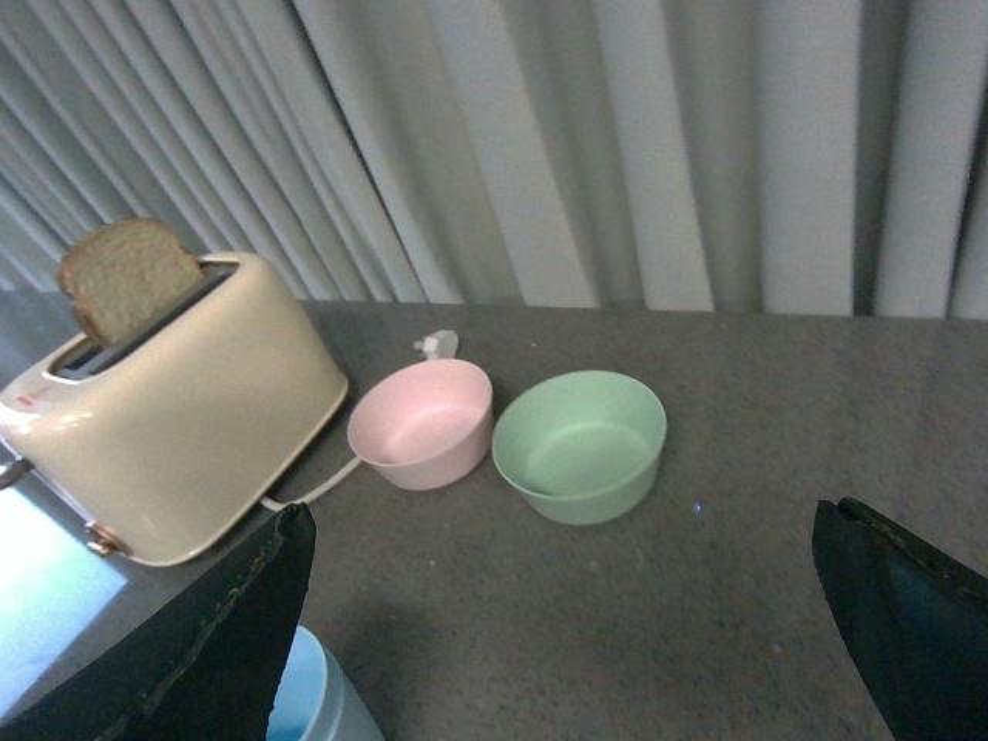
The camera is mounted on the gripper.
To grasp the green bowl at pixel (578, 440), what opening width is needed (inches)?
4.5
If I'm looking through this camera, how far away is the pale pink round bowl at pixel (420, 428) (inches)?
20.8
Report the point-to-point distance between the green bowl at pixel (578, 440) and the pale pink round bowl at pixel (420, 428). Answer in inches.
5.5
